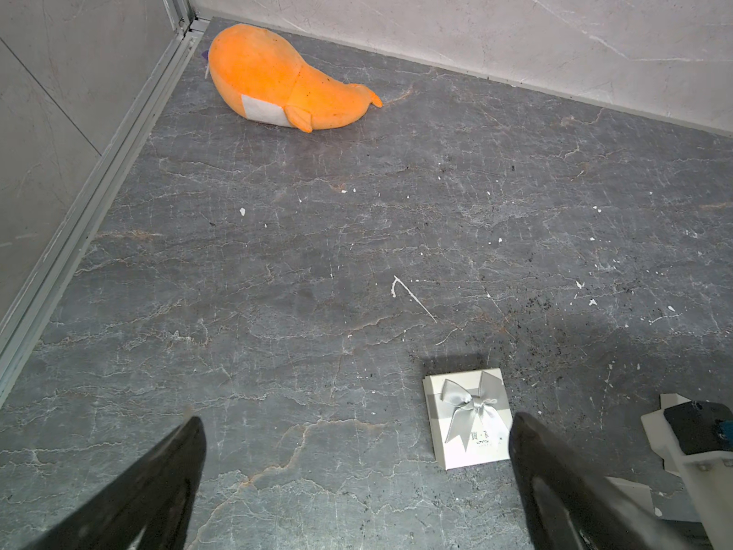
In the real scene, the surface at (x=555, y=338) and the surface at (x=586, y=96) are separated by 45.9 centimeters, point to point.
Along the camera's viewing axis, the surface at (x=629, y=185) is 48.3 centimeters out.
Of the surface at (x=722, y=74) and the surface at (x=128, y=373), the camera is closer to the surface at (x=128, y=373).
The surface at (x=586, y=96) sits 56.3 centimeters from the camera.
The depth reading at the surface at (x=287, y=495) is 28.4 centimeters.
